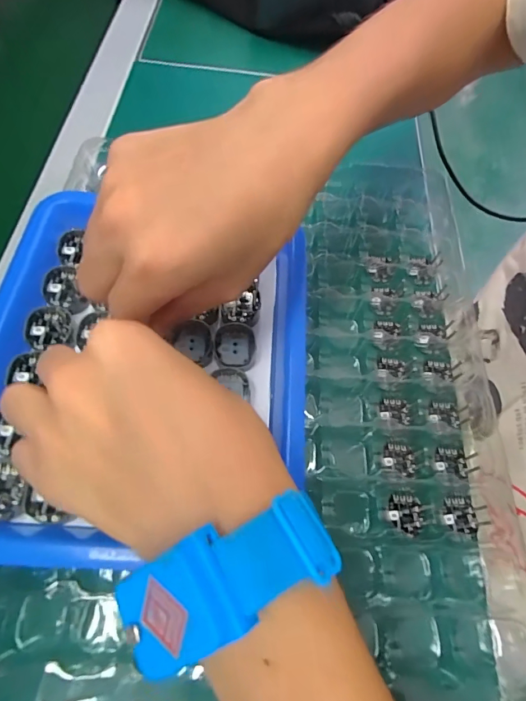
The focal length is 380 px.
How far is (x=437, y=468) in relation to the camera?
230 mm

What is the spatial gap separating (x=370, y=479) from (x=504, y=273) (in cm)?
18.6

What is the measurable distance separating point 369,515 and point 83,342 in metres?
0.192

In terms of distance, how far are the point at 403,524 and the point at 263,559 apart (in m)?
0.150

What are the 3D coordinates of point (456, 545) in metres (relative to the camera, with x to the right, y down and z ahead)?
(0.110, 0.112, 0.210)

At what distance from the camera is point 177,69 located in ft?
1.339

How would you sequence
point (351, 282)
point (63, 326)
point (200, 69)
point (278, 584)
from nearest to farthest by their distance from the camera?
1. point (278, 584)
2. point (63, 326)
3. point (351, 282)
4. point (200, 69)

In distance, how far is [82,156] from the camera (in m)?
0.305

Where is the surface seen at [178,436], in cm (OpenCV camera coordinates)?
(-2.6, 2.7, 11.6)

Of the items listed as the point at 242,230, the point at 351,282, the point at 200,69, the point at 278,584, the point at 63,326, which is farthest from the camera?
the point at 200,69

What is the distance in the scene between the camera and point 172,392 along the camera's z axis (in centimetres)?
12.5

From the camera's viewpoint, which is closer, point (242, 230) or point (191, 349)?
point (242, 230)

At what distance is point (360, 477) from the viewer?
0.749 ft

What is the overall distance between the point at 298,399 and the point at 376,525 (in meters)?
0.087

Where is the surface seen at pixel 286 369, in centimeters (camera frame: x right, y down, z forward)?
(1.3, 1.2, 21.8)

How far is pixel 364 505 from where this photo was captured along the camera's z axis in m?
0.219

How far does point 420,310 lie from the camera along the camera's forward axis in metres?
0.285

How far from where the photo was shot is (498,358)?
30.1 centimetres

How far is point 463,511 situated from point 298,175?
20.5 cm

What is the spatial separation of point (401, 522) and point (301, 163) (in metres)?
0.194

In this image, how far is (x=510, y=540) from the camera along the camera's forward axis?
26.1cm

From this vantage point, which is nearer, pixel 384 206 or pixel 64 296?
pixel 64 296

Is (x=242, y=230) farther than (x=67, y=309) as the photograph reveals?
No
